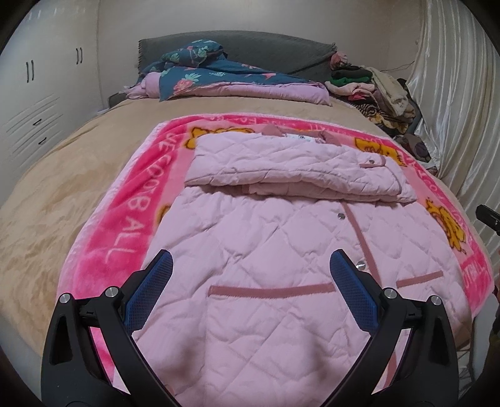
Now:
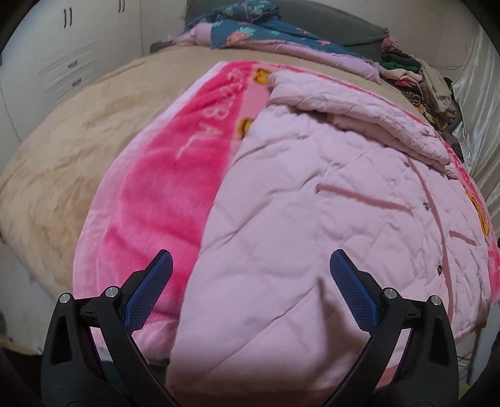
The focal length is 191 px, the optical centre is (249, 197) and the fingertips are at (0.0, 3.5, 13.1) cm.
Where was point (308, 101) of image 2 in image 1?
[219, 178]
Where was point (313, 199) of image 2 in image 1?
[200, 307]
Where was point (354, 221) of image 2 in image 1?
[241, 323]
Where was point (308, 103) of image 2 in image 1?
[219, 180]
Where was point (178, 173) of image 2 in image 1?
[108, 277]
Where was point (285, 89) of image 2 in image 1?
[199, 166]
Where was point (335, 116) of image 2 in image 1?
[250, 186]
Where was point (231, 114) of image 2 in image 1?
[153, 201]
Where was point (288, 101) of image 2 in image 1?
[200, 182]
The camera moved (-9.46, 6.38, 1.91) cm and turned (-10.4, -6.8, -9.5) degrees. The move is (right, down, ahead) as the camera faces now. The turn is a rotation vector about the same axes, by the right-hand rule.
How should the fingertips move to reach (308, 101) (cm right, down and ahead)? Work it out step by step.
Match in image 1: (219, 178)
Lens distortion: too large to triangulate
Depth by eye ≈ 26.2 cm
Right of the camera ≈ 9.3 cm
Down from the camera ≈ -14.9 cm
From the fingertips = (right, down, depth) - fingertips = (9.3, -14.9, 26.2) - (0.0, 3.5, 13.1) = (9.3, -18.4, 13.1) cm
Would the fingertips close on that exact spot? no
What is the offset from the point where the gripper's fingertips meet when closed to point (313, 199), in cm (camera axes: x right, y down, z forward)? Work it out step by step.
Match in image 1: (200, 307)
Lens distortion: too large to triangulate
Depth by eye ≈ 15.6 cm
Right of the camera ≈ 5.4 cm
Down from the camera ≈ 0.2 cm
From the fingertips = (right, down, depth) - fingertips = (5.4, 0.2, 15.6) - (0.0, 3.5, 13.1) = (5.4, -3.3, 2.5) cm
Would the fingertips close on that exact spot? no
